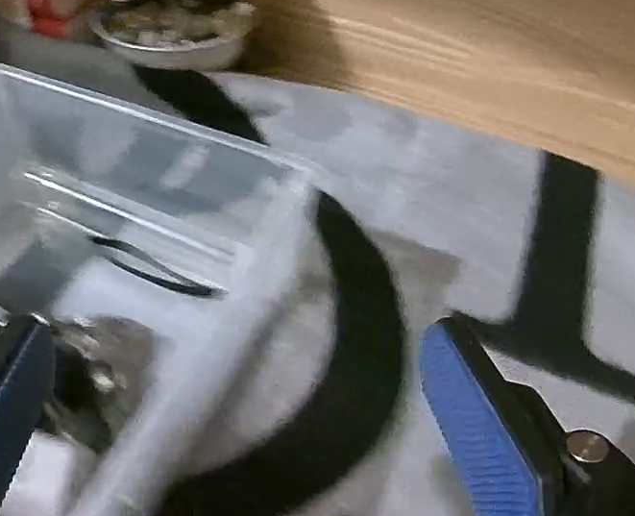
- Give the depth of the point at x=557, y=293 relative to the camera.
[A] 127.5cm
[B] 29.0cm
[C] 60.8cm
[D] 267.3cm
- [B] 29.0cm
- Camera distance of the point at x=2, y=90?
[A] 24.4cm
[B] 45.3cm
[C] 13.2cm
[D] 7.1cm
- [A] 24.4cm
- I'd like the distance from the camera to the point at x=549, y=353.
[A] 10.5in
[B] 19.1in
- [A] 10.5in
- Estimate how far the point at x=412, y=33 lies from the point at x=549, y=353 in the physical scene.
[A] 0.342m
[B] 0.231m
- [B] 0.231m
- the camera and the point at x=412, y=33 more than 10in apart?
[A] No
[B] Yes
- [B] Yes
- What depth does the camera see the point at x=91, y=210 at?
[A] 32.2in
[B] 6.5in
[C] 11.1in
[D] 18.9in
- [C] 11.1in
